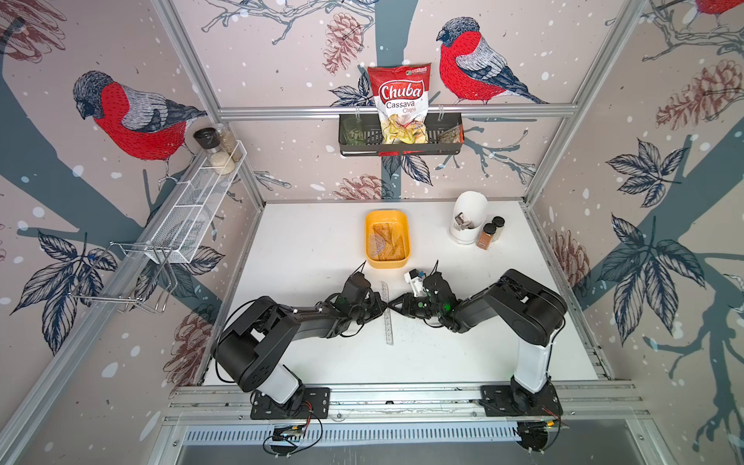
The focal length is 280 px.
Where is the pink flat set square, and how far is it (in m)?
(377, 243), 1.079 m
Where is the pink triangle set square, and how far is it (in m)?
(395, 245), 1.077 m
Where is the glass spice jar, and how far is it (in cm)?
(228, 140), 86.4 cm
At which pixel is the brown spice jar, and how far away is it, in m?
(484, 241), 1.035 m
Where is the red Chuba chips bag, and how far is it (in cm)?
(401, 92), 81.6 cm
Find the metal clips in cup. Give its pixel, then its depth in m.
(460, 223), 1.047 m
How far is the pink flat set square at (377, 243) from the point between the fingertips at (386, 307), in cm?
26.0
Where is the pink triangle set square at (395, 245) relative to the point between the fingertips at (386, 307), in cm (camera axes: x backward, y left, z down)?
-17.0, -3.6, -18.7
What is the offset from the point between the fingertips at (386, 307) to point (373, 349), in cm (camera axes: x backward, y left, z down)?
7.7, 4.0, 10.3
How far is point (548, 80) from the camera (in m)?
0.902
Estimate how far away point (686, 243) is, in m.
0.638
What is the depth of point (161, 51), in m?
0.738
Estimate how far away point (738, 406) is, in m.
0.547
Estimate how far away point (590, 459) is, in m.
0.673
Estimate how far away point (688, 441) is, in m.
0.638
